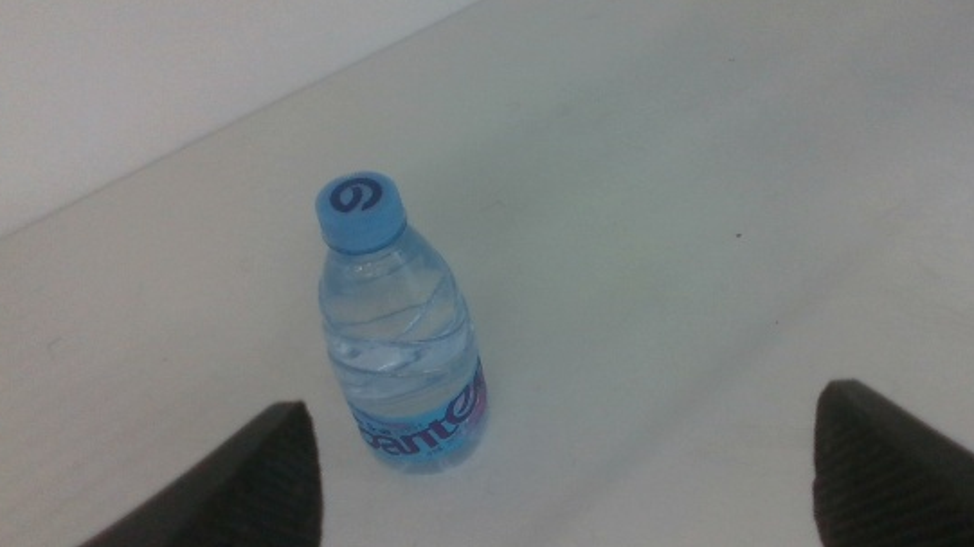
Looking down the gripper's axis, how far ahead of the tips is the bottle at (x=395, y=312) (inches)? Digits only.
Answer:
6.9
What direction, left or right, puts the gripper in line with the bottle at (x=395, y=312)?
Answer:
left
